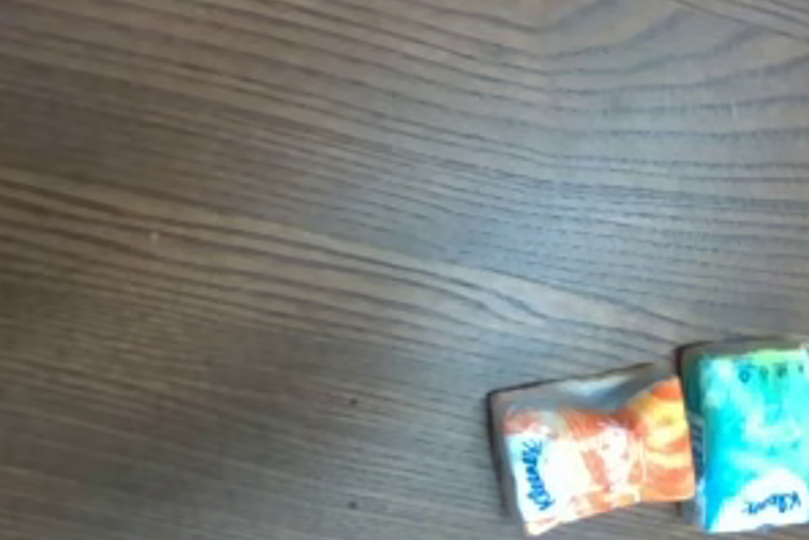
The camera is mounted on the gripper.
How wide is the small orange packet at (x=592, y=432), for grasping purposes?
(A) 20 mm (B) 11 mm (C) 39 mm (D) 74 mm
(D) 74 mm
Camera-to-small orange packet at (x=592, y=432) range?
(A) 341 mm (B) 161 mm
(A) 341 mm
